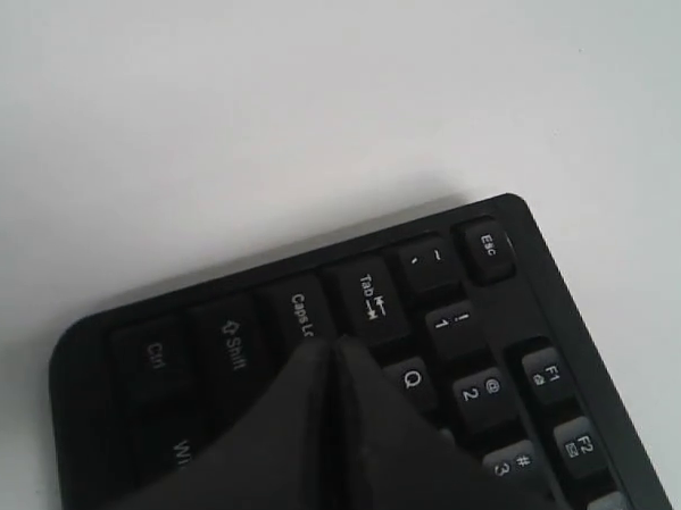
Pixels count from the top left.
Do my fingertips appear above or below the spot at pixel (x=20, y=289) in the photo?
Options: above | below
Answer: below
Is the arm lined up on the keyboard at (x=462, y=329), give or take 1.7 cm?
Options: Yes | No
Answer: No
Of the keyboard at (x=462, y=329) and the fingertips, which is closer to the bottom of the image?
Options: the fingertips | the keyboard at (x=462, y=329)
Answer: the fingertips
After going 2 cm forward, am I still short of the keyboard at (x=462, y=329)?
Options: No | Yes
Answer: Yes
